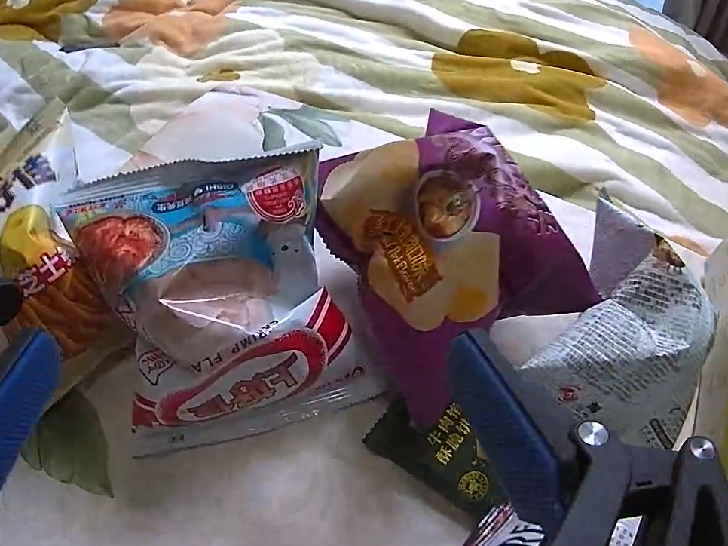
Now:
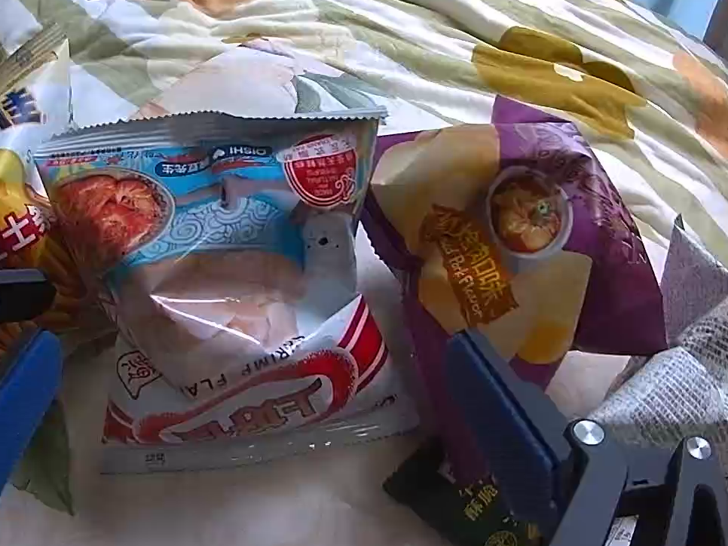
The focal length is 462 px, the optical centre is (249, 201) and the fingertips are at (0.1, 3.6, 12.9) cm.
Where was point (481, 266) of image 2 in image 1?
[412, 252]
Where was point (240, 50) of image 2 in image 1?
[211, 95]
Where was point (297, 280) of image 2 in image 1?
[268, 279]
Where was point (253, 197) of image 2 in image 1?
[226, 221]
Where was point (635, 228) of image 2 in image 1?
[548, 205]
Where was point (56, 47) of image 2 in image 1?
[58, 116]
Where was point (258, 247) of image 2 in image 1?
[234, 257]
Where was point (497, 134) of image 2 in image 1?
[416, 147]
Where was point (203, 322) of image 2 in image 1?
[199, 316]
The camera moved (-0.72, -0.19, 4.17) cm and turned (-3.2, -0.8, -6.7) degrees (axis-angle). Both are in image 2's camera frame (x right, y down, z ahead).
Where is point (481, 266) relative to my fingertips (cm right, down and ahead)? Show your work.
Match in image 1: (412, 252)
Lens distortion: too large to triangulate
Estimated depth ~ 12.8 cm
Right of the camera ~ 7.1 cm
Down from the camera ~ 2.0 cm
Offset = (right, down, depth) - fingertips = (7.1, 2.0, 12.8) - (0.1, 3.6, 12.9) = (7.0, -1.6, -0.1) cm
Would the fingertips close on that exact spot? no
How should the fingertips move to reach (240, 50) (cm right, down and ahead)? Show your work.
Match in image 1: (211, 95)
Lens distortion: too large to triangulate
Estimated depth ~ 26.3 cm
Right of the camera ~ -0.6 cm
Down from the camera ~ -8.9 cm
Offset = (right, down, depth) - fingertips = (-0.6, -8.9, 26.3) - (0.1, 3.6, 12.9) = (-0.7, -12.5, 13.4) cm
Would the fingertips close on that exact spot? no
